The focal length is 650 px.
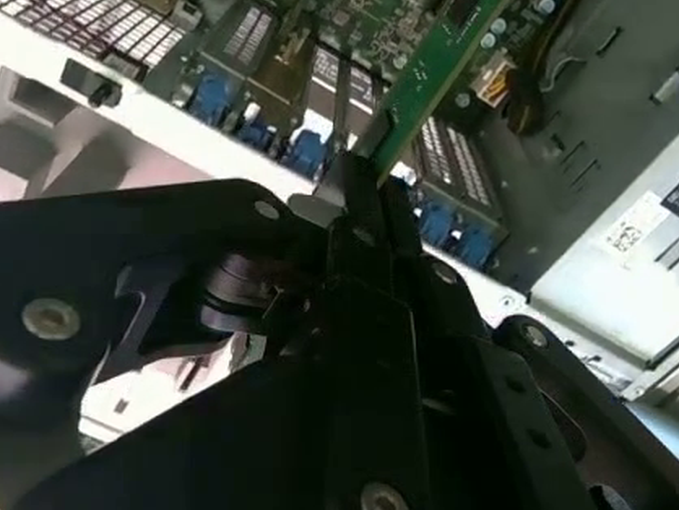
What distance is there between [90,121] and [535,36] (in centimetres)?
26.1

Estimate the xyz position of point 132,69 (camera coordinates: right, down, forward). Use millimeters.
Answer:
(-70, -63, 214)

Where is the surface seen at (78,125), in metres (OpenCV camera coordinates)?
(-0.159, -0.079, 0.385)

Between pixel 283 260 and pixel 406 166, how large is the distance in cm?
16.7

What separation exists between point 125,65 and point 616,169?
0.583ft

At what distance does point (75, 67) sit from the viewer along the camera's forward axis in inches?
7.91

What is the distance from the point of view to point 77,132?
38.7cm

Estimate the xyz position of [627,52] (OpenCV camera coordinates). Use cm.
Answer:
(12.0, -8.4, 26.6)

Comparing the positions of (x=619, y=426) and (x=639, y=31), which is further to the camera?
(x=639, y=31)

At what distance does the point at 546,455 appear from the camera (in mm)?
84

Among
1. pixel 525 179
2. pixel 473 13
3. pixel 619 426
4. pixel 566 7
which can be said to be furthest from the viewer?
pixel 566 7

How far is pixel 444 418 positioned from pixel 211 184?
2.24 inches

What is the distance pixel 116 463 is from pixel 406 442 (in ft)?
0.106

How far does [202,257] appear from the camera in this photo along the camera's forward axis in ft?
0.338

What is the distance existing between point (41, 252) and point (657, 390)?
51.6cm

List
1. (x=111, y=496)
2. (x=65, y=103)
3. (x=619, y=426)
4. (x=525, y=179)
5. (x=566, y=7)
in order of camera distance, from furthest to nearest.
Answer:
1. (x=65, y=103)
2. (x=566, y=7)
3. (x=525, y=179)
4. (x=619, y=426)
5. (x=111, y=496)

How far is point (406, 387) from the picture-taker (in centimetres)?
8.5

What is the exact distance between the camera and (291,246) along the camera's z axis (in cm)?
11.9

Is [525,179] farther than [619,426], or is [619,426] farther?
[525,179]

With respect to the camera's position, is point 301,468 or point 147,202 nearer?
point 301,468

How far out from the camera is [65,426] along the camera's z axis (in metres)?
0.075

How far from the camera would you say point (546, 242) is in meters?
0.252

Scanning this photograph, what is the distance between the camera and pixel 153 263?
0.309ft
